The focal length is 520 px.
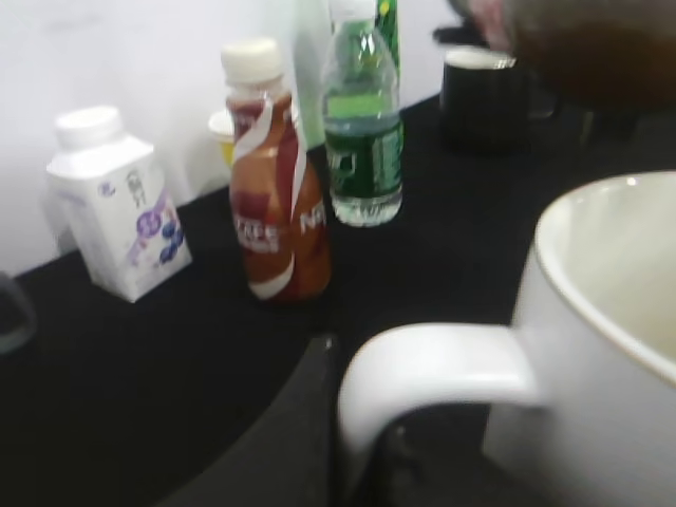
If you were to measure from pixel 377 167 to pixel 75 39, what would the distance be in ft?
0.777

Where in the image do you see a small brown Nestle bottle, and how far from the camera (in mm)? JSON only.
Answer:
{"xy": [273, 201], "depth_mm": 294}

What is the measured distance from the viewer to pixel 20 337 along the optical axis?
30.1 cm

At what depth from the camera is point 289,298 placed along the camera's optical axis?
324mm

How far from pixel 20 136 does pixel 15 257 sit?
89 millimetres

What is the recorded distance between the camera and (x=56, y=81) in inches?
14.84

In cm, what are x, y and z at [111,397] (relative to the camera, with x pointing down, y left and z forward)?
(8.5, 11.9, 27.5)

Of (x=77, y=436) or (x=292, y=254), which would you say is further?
(x=292, y=254)

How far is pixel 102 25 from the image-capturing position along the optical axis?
0.388 meters

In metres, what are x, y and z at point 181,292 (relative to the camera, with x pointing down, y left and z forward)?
(0.038, 0.106, 0.353)

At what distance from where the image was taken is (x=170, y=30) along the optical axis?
1.397 feet

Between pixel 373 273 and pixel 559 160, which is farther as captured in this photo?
pixel 559 160

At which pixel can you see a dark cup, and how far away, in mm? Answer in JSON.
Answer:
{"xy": [481, 100], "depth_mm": 496}

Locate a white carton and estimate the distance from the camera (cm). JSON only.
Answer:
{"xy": [116, 206], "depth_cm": 32.8}

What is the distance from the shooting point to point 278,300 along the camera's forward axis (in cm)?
32.6

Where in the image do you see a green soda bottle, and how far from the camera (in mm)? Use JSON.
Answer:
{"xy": [362, 137], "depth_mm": 375}

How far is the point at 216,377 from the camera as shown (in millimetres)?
279

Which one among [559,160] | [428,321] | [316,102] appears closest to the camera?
[428,321]

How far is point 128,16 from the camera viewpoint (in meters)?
0.399

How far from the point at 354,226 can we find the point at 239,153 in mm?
137

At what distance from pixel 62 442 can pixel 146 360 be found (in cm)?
5.8
